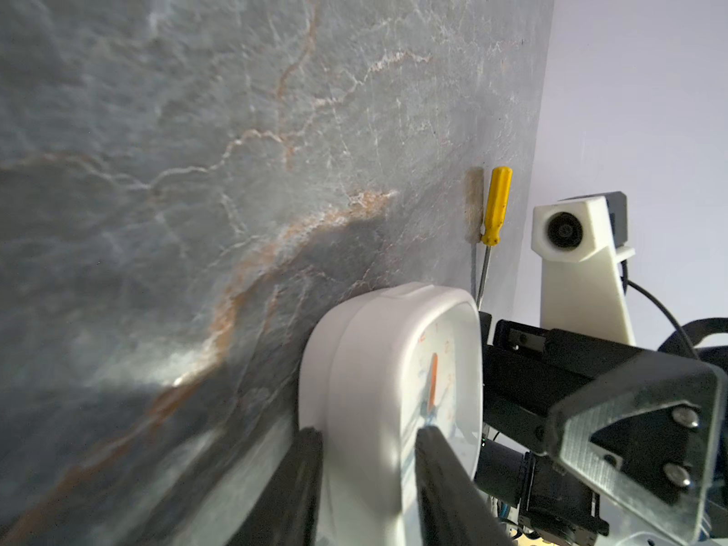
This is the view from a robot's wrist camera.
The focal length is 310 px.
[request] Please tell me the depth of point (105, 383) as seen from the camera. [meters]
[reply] 0.062
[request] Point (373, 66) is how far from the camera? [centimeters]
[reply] 11.8
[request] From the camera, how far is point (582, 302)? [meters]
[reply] 0.162
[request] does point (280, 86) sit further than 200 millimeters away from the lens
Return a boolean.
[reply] False
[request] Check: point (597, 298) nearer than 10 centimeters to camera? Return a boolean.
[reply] False
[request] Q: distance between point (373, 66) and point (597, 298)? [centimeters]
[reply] 14.9
